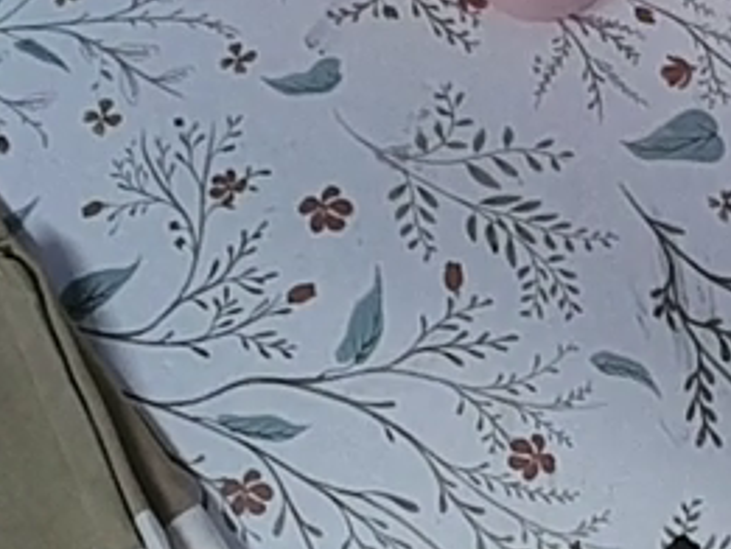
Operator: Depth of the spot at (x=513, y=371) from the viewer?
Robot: About 29.5 cm
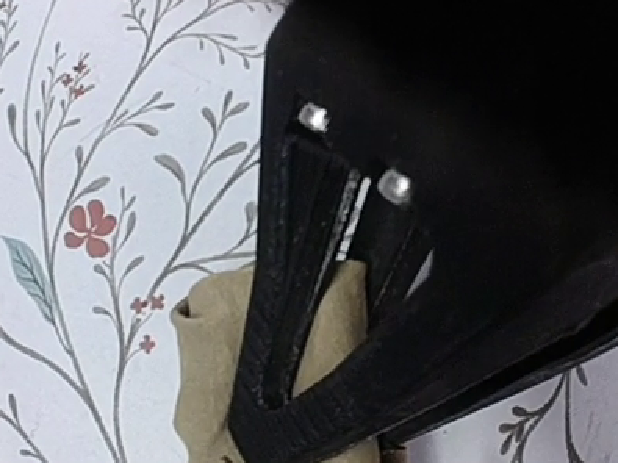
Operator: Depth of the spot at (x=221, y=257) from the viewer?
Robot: About 13.6 cm
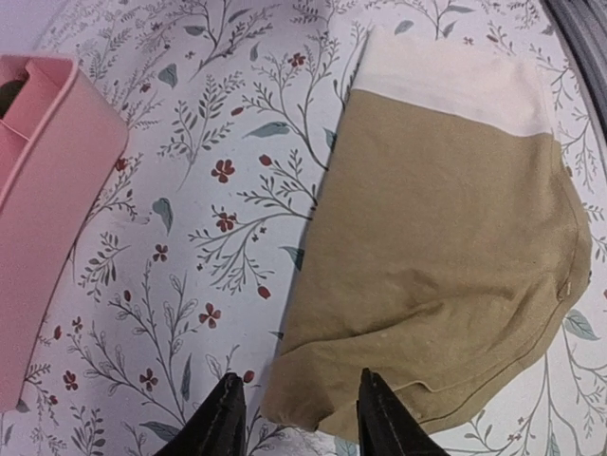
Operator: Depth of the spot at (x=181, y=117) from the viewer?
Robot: About 22.9 cm
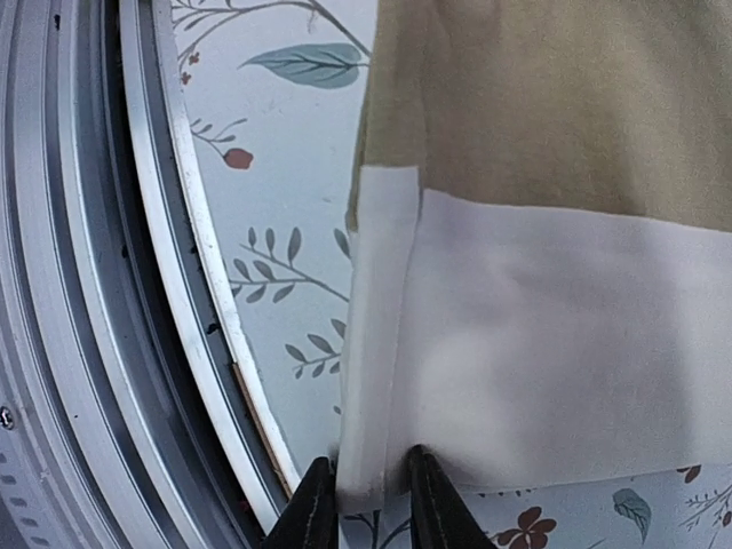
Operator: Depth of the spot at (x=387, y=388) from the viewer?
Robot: About 8.8 cm
